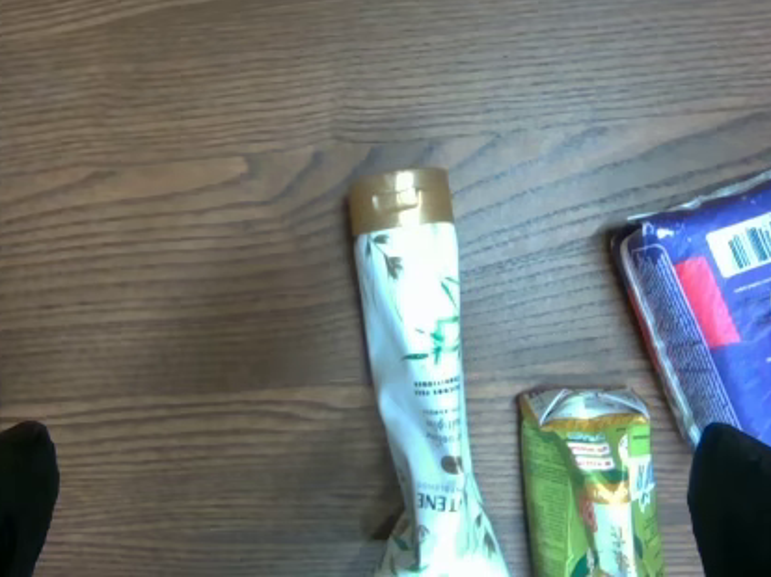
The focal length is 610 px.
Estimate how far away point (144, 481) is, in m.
0.315
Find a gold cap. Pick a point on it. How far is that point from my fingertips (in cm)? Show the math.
Where the fingertips would meet: pixel (355, 458), depth ≈ 9.5 cm
Gold cap: pixel (399, 198), depth ≈ 26.8 cm
Forward = object depth - fingertip depth = 26.8 - 9.5 = 17.3 cm
Right of the fingertips ≈ 1.8 cm
Down from the fingertips ≈ -5.4 cm
Distance = √(forward² + right² + down²) = √(17.3² + 1.8² + (-5.4)²) = 18.2 cm
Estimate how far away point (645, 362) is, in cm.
30.0
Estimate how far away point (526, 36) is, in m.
0.315
